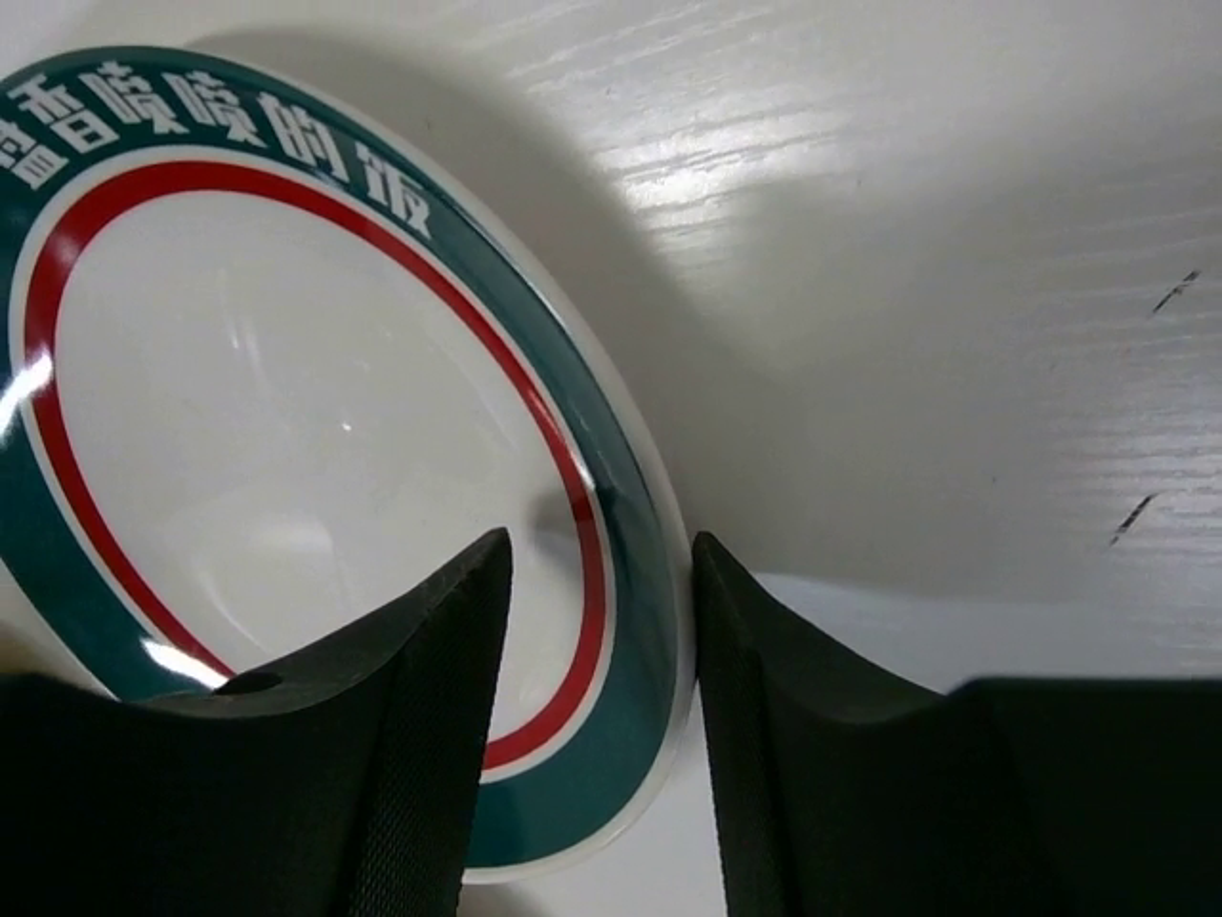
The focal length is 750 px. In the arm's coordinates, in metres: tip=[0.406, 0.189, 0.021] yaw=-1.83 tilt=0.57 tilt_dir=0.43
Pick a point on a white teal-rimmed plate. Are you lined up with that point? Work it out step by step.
White teal-rimmed plate: at (294, 371)
Going straight down, the gripper lands at: (598, 549)
Error right in the image ≈ -0.068 m
Error up in the image ≈ 0.030 m
Image right, in the arm's axes = (cos(yaw), sin(yaw)) = (cos(-1.83), sin(-1.83)) = (-0.256, -0.967)
Image up, in the arm's axes = (-sin(yaw), cos(yaw)) = (0.967, -0.256)
Move = error right · image right + error up · image up = -0.068 · (-0.256, -0.967) + 0.030 · (0.967, -0.256) = (0.046, 0.058) m
Target = tip + move = (0.406, 0.189) + (0.046, 0.058) = (0.452, 0.247) m
Length of the move = √(0.046² + 0.058²) = 0.074 m
Lined up (within 0.02 m)? 0.074 ≥ 0.02, so no
